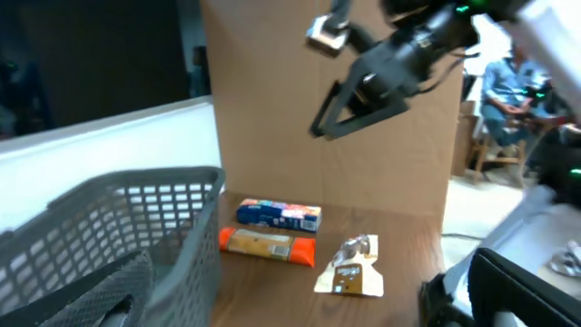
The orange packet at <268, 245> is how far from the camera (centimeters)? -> about 80.3 centimeters
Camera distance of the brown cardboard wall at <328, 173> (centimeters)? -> about 104.4 centimeters
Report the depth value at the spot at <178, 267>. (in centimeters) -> about 35.0 centimeters
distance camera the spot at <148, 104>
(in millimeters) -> about 892 millimeters
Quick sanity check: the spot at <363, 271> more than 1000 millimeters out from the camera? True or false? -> false
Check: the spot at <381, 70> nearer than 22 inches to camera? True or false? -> true
